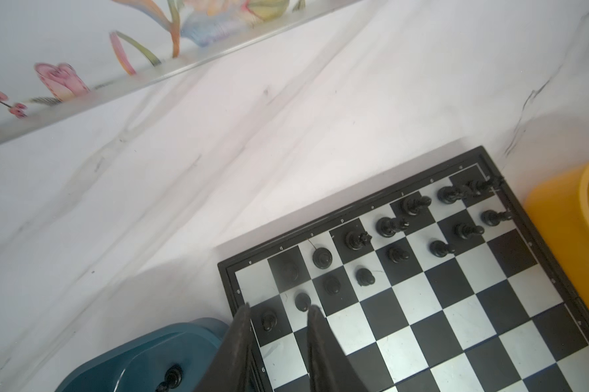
Answer with one object name: which is closer to the gripper's fingertips, the black chessman seen at (413, 204) or the board seen at (477, 321)? Answer in JSON. Answer: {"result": "black chessman"}
Determine whether the black pawn seen at (492, 218) lies to the right or left of the gripper in image coordinates. Answer in JSON. Answer: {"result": "right"}
To get the board seen at (477, 321) to the black pawn seen at (492, 218), which way does it have to go in the frame: down or up? Answer in JSON. Answer: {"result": "up"}
